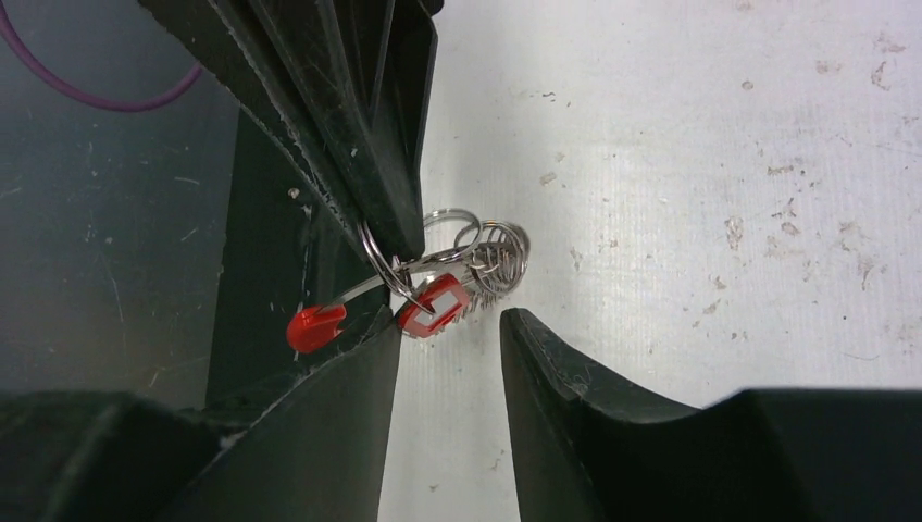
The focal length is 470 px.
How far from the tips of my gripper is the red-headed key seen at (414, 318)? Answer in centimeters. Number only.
1.1
